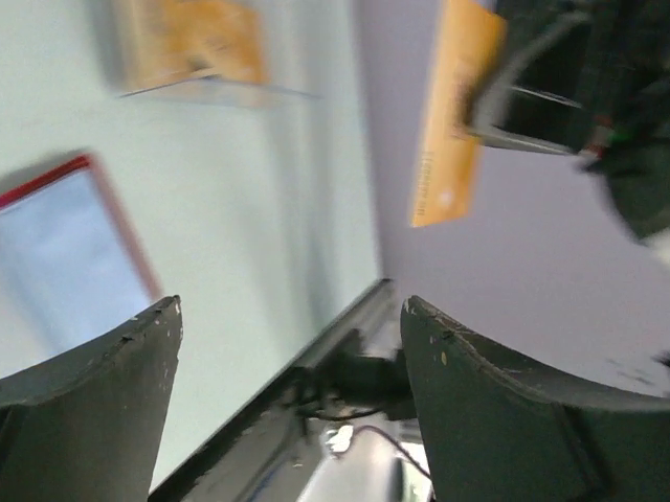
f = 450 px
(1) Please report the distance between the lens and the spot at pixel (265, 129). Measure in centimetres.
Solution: Its depth is about 44.4 centimetres.
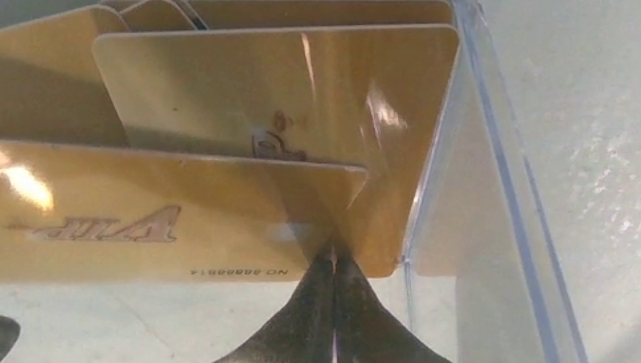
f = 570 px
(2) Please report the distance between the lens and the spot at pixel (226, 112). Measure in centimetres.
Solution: Its depth is about 10.3 centimetres.
